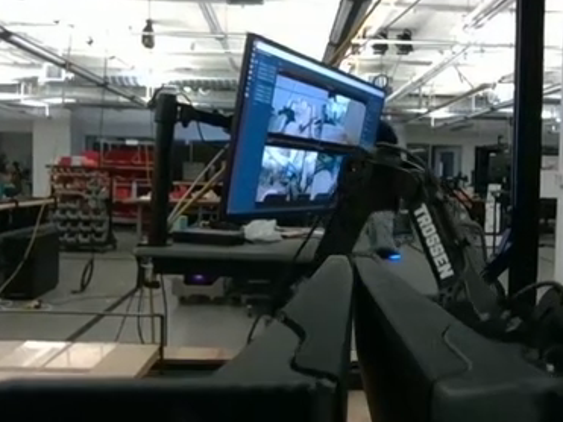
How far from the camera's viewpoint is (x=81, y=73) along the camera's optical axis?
4.784m

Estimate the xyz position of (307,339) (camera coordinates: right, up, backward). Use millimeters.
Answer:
(4, -18, -68)

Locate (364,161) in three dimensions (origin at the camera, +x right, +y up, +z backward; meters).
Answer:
(0.117, 0.069, -0.676)

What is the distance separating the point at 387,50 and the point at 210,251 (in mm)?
4130

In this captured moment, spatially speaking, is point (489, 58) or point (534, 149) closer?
point (534, 149)

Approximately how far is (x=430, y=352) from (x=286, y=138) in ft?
3.838

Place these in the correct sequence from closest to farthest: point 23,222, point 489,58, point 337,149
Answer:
point 337,149 → point 23,222 → point 489,58

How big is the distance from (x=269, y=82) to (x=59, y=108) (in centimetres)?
444.8

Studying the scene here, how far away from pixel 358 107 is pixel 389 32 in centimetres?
360.5

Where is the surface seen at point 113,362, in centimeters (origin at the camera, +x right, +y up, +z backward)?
(-16.9, -15.2, -51.0)

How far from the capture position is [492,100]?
15.536 feet

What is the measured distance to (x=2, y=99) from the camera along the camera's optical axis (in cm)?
484.6

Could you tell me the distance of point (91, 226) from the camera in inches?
186.60

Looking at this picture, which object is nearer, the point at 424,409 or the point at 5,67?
the point at 424,409

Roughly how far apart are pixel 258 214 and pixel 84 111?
14.200 feet

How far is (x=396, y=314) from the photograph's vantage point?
0.247 feet

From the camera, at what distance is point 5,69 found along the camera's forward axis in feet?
15.721

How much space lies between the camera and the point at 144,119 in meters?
4.999

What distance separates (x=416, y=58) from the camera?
4.769 metres

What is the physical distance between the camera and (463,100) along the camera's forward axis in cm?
478.6

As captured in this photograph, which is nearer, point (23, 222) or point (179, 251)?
point (179, 251)

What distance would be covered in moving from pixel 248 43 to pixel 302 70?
200 mm

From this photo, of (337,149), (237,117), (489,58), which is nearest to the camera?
(237,117)
